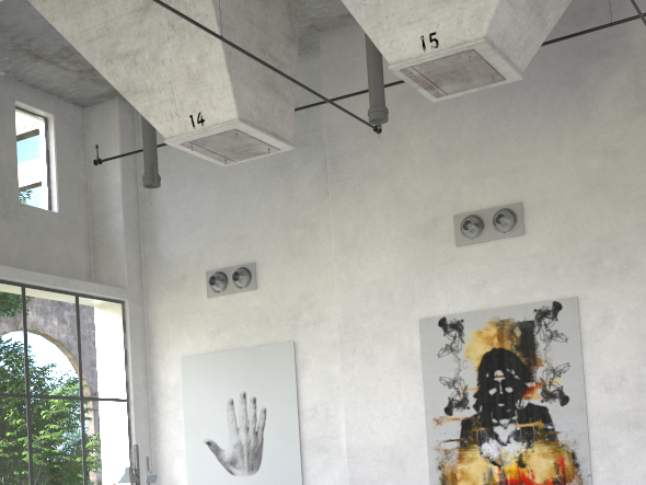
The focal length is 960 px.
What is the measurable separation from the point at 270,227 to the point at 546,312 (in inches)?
204

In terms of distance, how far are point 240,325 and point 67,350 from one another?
30.6 m

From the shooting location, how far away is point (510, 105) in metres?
14.0

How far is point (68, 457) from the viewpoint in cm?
3458

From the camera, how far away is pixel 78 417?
36025mm

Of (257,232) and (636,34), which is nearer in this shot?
(636,34)

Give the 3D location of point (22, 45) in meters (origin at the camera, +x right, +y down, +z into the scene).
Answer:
(-4.64, -2.98, 15.70)

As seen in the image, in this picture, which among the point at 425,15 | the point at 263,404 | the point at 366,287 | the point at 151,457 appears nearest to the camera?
the point at 425,15

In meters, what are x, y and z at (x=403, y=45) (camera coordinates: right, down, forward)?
(0.85, -2.03, 10.57)

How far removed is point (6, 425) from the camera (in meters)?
31.7

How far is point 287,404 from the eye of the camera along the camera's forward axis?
50.9ft

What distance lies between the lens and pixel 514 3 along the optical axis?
10263mm

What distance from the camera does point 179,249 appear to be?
17220mm

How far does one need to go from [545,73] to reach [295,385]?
604cm

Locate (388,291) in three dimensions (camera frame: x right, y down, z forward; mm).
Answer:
(973, 740, 14456)

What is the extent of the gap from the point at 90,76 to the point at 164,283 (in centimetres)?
364

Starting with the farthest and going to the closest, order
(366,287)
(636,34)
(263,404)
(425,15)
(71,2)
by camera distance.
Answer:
(263,404) → (366,287) → (636,34) → (71,2) → (425,15)

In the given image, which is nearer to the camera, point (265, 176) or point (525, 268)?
point (525, 268)

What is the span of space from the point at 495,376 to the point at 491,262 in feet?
5.30

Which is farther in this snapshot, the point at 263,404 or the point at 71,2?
the point at 263,404

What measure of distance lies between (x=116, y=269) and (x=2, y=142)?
277 centimetres

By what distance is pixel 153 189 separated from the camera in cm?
1774

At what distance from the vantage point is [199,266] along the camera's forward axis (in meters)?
16.9
